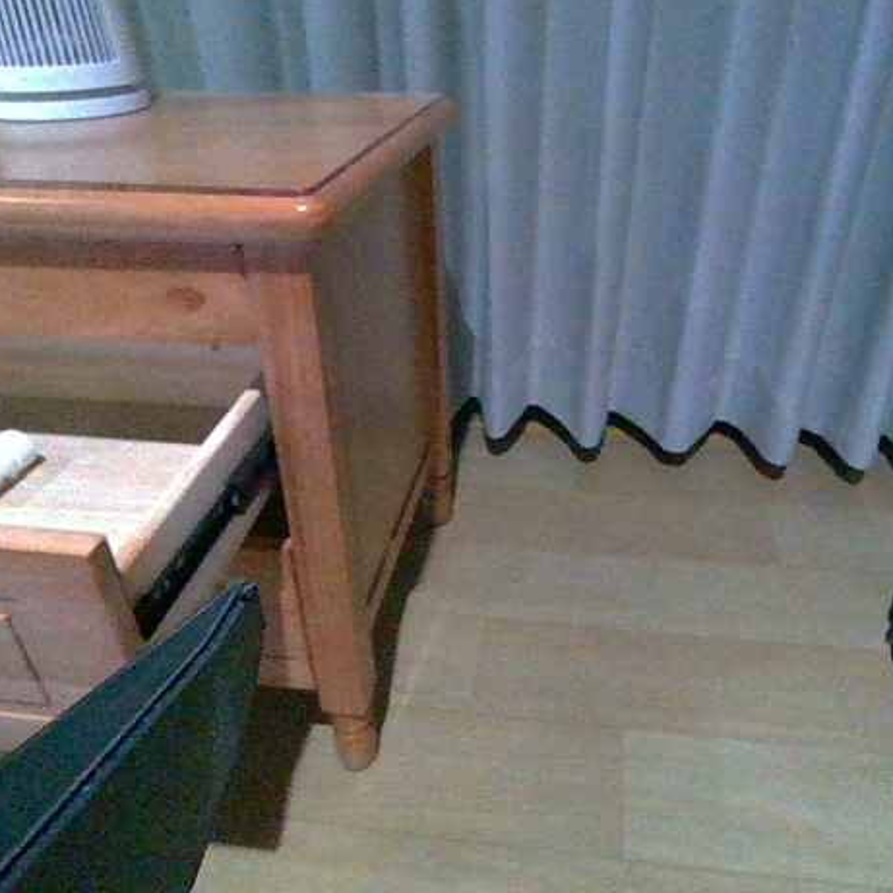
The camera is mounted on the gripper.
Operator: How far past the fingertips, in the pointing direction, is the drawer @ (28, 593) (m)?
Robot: 0.170
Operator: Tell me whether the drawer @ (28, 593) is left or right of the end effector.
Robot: left
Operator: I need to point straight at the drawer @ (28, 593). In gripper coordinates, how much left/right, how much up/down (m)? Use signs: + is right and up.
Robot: (-0.211, -0.149)
